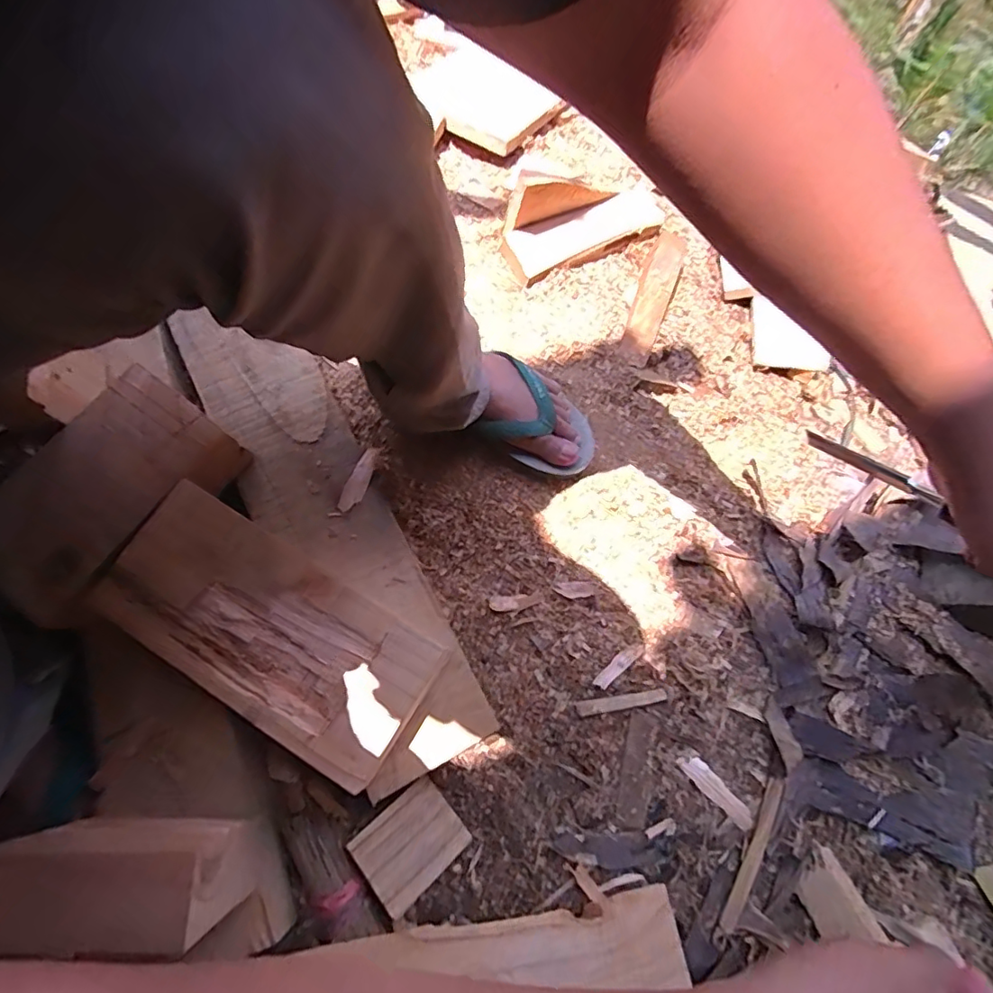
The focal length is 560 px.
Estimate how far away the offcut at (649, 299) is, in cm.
71.9
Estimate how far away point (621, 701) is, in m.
0.518
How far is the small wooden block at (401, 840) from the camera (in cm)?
47.4
